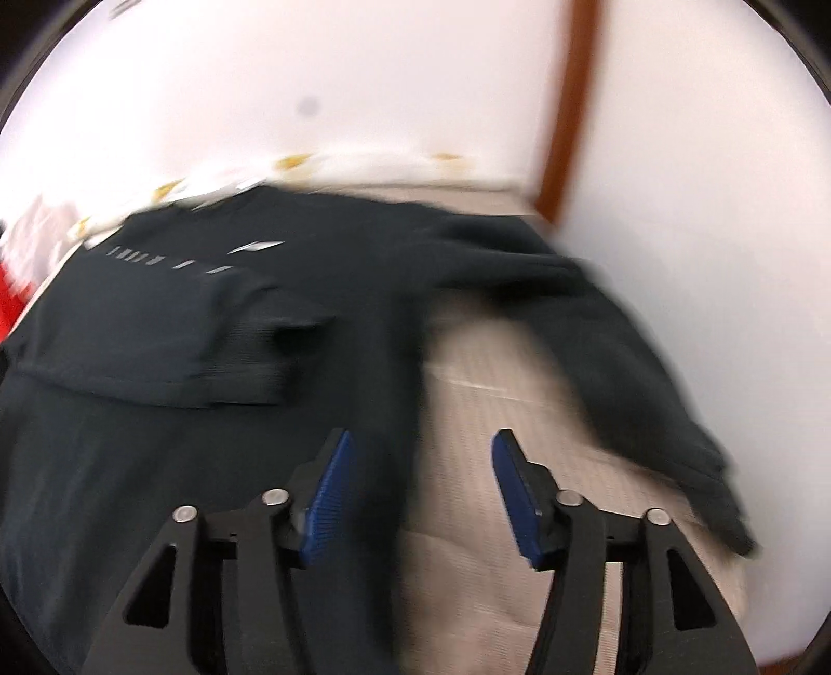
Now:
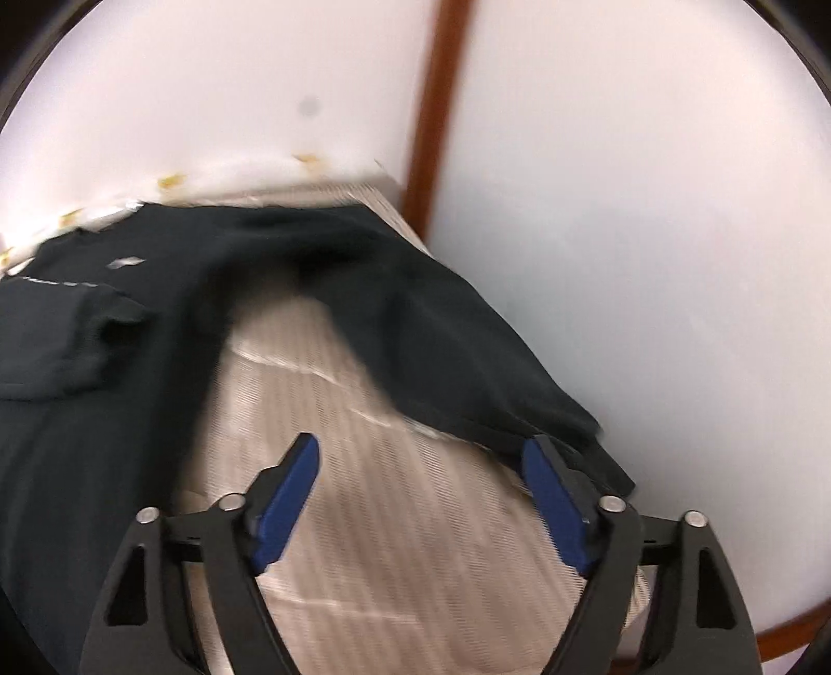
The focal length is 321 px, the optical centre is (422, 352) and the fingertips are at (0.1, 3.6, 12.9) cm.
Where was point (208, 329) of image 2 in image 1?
[410, 346]
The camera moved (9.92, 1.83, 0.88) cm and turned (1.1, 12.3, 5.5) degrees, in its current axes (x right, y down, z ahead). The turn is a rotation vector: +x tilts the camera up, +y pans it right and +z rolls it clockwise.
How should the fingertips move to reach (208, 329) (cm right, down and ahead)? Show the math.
Same point in image 1: (410, 346)
Lens distortion: too large to triangulate
Depth ~ 18.9 cm
Right of the camera ~ -15.1 cm
Down from the camera ~ -1.6 cm
From the fingertips = (right, down, depth) - fingertips = (-15.1, -1.6, 18.9) - (0.1, 3.6, 12.9) = (-15.2, -5.2, 6.0) cm
If I closed now, would that point be between the fingertips? no
